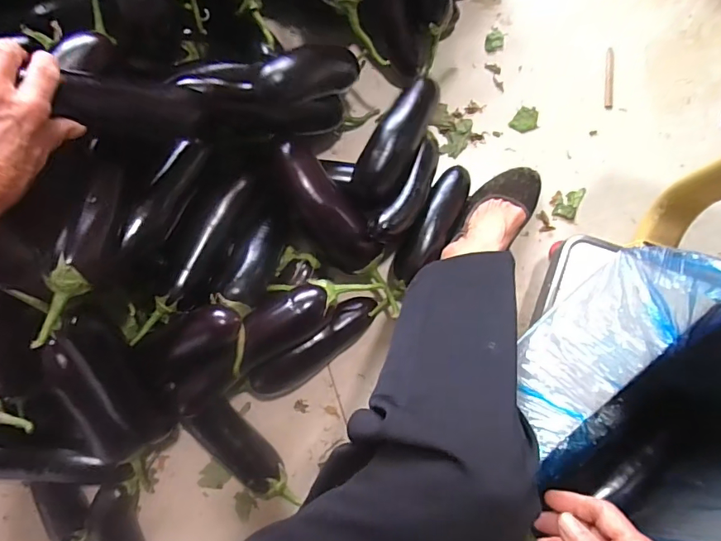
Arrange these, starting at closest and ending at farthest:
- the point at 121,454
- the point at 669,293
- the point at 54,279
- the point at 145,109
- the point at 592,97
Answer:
1. the point at 669,293
2. the point at 54,279
3. the point at 145,109
4. the point at 121,454
5. the point at 592,97

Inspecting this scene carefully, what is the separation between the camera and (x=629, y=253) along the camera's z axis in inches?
16.43

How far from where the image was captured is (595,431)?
538mm

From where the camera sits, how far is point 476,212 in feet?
2.137

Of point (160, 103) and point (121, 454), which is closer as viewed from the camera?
point (160, 103)

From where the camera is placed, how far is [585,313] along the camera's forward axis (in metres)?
0.405

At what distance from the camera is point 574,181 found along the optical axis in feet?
2.229

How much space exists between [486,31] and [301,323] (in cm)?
51.3

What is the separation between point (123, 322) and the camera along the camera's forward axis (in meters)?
0.595

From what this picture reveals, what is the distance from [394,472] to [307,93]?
44.8 centimetres

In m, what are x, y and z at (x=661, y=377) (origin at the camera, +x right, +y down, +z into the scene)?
(0.342, 0.121, 0.522)

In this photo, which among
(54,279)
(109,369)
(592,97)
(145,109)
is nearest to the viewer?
(54,279)

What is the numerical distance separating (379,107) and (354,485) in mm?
558

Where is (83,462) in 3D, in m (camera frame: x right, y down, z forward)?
(-0.377, 0.260, 0.626)

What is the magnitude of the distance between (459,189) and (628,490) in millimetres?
415

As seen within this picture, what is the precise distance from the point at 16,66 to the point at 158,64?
11.11 inches

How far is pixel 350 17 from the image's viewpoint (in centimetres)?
58.1

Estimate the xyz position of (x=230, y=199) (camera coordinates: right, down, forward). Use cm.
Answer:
(-17.6, -9.6, 62.2)

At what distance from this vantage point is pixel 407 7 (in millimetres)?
629

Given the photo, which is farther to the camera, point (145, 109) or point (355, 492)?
point (145, 109)

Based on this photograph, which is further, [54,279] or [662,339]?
[54,279]

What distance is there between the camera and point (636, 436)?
21.34 inches

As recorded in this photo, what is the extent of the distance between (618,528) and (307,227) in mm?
469
